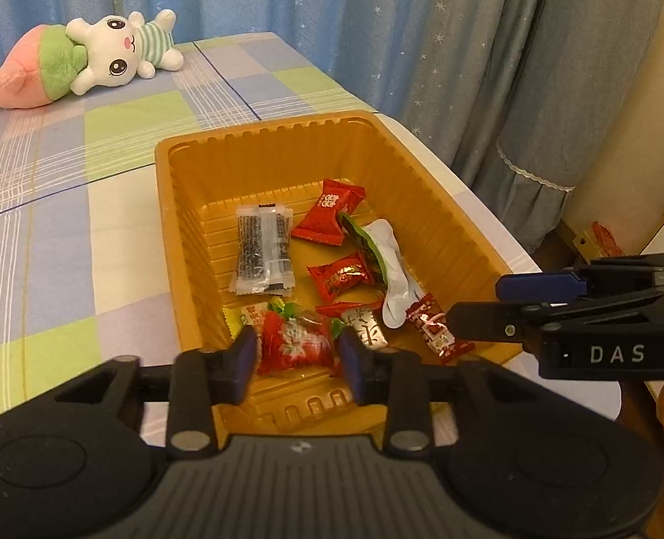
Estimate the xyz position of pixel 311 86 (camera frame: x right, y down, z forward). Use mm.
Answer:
(-26, -272, 511)

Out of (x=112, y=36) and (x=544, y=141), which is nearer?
(x=112, y=36)

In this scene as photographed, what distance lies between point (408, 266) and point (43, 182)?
0.404 m

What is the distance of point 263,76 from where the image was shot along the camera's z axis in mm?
519

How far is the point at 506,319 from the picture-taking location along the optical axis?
15.2 cm

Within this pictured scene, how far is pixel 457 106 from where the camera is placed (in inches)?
46.76

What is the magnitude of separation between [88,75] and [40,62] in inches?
3.43

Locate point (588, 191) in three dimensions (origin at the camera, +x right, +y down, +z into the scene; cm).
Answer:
(107.4, -29.9, 126.8)

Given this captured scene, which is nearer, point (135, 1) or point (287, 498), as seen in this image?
point (287, 498)

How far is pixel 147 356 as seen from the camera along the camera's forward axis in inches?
9.38

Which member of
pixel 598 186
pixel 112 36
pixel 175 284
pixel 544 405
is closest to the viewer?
pixel 544 405

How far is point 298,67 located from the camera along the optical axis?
55.6cm

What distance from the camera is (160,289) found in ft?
0.899

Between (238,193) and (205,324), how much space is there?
171mm

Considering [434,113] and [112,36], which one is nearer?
[112,36]

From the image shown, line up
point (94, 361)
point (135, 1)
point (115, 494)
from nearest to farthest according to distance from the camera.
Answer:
point (115, 494) → point (94, 361) → point (135, 1)

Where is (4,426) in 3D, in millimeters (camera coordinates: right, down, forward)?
(-64, 34, 48)

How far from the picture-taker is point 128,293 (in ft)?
0.877

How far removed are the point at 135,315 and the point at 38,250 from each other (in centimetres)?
13.7

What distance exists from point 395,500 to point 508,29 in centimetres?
135.7

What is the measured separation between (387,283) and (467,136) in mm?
1260

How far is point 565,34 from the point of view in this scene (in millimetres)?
781

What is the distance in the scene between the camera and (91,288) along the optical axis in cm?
26.3
